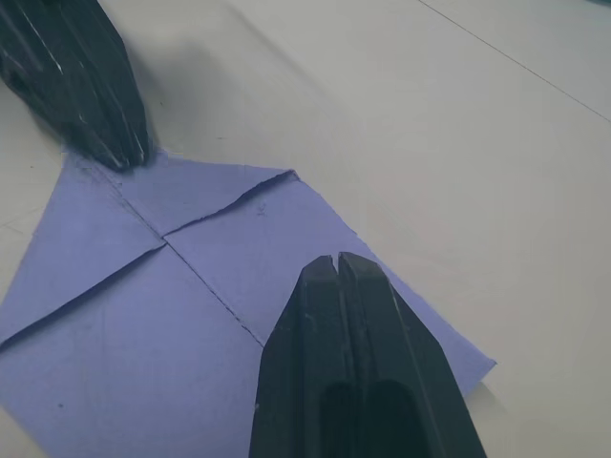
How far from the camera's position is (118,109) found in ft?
0.36

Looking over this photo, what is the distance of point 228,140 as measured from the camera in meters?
0.13

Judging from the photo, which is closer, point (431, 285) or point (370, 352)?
point (370, 352)

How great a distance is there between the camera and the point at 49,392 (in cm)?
8.0

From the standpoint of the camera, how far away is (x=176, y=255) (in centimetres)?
10.4

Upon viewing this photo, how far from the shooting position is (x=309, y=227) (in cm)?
11.8

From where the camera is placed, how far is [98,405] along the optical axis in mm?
81

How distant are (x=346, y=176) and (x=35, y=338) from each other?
100 mm

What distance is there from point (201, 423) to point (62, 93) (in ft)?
0.32

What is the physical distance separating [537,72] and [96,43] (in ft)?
0.73

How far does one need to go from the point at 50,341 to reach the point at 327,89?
0.14 metres

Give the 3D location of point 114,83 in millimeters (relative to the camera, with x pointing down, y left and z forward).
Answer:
(-43, 58, 111)

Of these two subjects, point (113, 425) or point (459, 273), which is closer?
point (113, 425)

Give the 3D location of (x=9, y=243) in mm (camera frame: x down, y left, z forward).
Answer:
(5, 78, 97)

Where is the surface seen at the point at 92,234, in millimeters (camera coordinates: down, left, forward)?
(2, 59, 102)

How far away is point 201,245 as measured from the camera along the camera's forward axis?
0.353ft

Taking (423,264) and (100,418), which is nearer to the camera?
(100,418)

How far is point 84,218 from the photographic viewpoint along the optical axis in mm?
105

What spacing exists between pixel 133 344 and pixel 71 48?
8.4cm

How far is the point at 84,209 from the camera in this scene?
4.19 inches

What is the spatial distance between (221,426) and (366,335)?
1.70 inches
